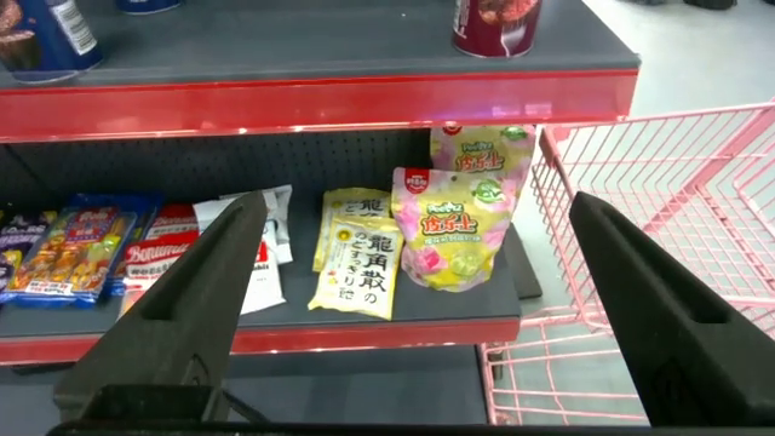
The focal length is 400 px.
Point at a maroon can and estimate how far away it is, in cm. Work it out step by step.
Pixel: (497, 23)
Opposite edges: (454, 28), (535, 28)
Size in the image = 535 - 454 = 81 px
Physical size ~ 6.1 cm
Distance = focal length * physical size / size in the image = 400 * 6.1 / 81 = 30.1 cm
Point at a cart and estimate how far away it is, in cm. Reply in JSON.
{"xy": [700, 181], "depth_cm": 71.2}
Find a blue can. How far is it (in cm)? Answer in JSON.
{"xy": [50, 49], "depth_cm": 28.7}
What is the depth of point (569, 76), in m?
0.305
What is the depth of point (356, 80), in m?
0.299
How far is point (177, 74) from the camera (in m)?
0.297
